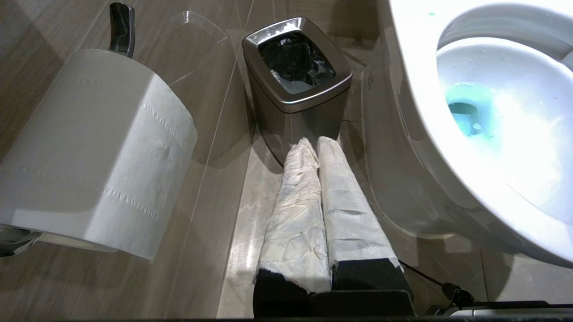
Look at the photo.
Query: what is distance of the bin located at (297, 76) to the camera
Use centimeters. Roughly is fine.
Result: approx. 69 cm
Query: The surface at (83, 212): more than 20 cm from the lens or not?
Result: no
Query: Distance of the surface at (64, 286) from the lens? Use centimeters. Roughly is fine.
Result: approx. 23 cm
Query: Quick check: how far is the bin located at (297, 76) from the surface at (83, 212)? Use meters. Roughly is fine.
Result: approx. 0.61 m
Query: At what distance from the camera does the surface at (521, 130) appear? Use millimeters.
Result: approx. 545 mm
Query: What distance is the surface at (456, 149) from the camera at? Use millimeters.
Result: approx. 362 mm
